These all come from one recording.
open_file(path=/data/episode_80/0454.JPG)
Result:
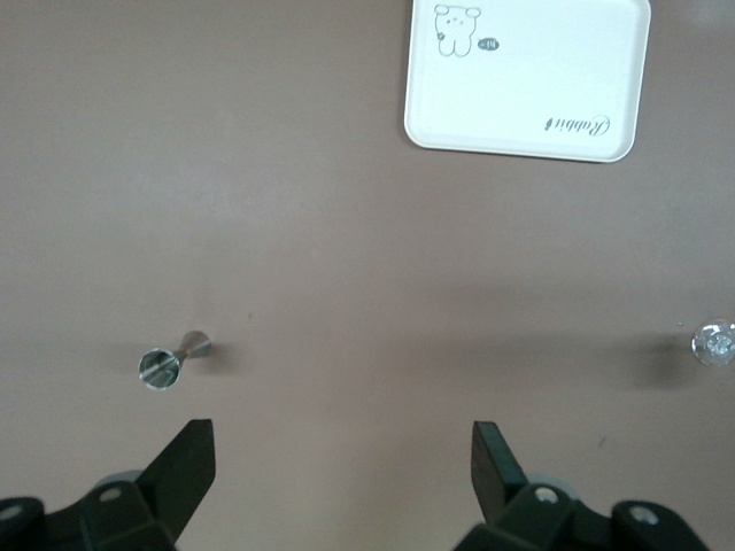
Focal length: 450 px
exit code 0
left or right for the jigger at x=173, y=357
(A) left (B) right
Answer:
(A) left
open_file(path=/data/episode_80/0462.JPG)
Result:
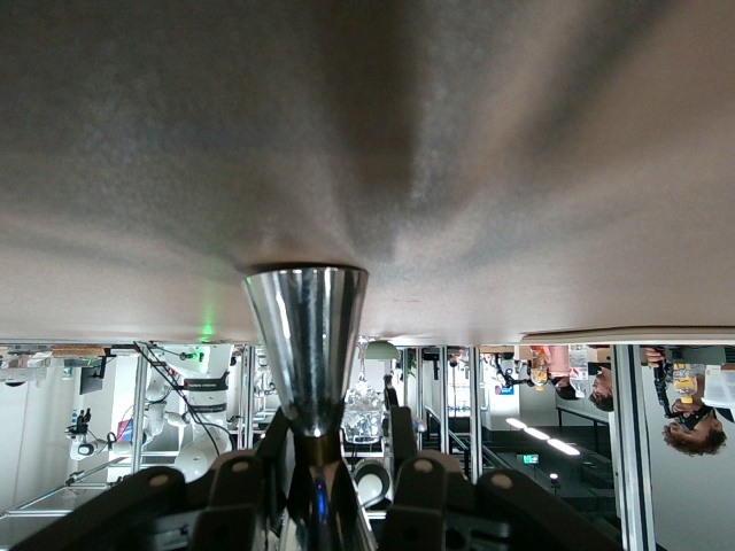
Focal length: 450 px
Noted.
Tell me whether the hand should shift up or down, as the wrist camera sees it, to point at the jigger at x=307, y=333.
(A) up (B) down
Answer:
(A) up
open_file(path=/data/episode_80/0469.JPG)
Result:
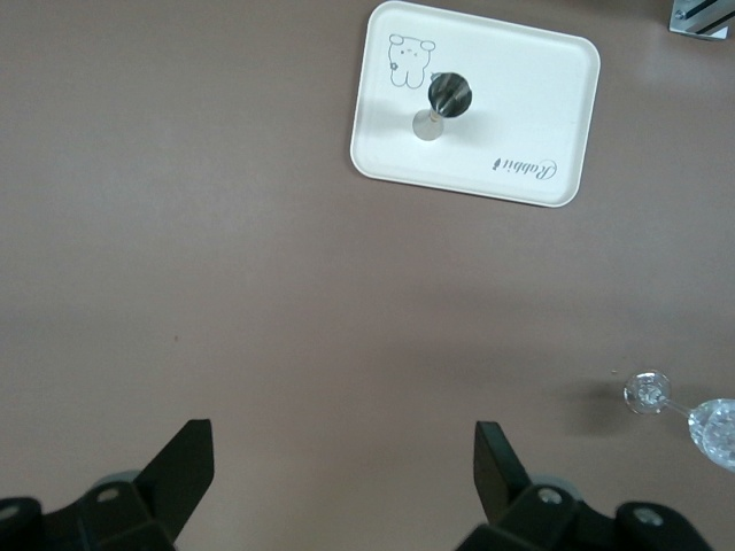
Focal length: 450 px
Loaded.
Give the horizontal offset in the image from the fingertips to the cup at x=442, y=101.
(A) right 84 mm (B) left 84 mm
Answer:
(A) right 84 mm
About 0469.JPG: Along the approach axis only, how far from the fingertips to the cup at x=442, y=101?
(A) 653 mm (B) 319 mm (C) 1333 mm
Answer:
(B) 319 mm
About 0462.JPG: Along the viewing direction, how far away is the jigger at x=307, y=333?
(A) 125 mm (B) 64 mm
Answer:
(A) 125 mm
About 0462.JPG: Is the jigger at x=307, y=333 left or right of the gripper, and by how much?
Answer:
Left 7 mm
